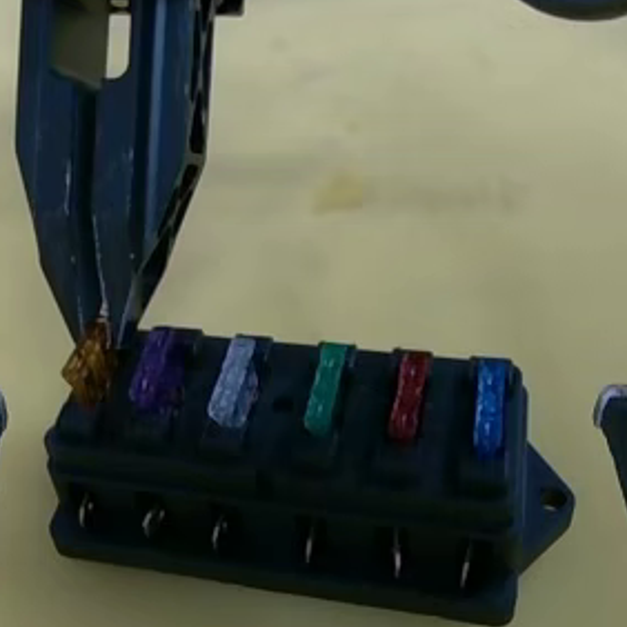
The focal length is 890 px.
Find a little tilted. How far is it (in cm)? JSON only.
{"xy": [87, 363], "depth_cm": 17.1}
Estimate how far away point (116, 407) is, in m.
0.171
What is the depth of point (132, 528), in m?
0.177
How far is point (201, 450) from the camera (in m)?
0.162
